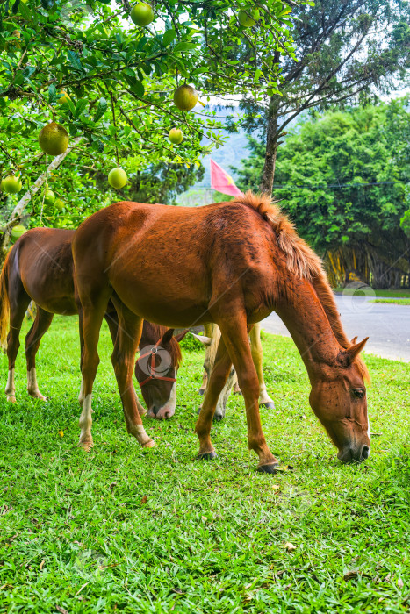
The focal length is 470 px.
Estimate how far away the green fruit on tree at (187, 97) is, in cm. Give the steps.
Edge pixels: (185, 84), (185, 111)
Actual size ≈ 17.5 cm
Apparent size = 111 − 84 = 27 px
Distance from the camera = focal length × actual size / apparent size = 470 × 17.5 / 27 = 304.6 cm
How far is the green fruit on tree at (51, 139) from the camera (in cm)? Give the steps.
Edge pixels: (53, 121), (53, 155)
Actual size ≈ 21.1 cm
Apparent size = 155 − 121 = 34 px
Distance from the camera = focal length × actual size / apparent size = 470 × 21.1 / 34 = 291.7 cm
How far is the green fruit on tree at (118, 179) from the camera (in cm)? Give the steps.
Edge pixels: (117, 167), (117, 189)
Actual size ≈ 17.2 cm
Apparent size = 189 − 167 = 22 px
Distance from the camera = focal length × actual size / apparent size = 470 × 17.2 / 22 = 367.5 cm
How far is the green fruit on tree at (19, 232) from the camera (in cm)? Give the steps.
Edge pixels: (11, 239), (25, 227)
Actual size ≈ 24.5 cm
Apparent size = √((25 − 11)² + (239 − 227)²) = 18 px
Distance from the camera = focal length × actual size / apparent size = 470 × 24.5 / 18 = 639.7 cm
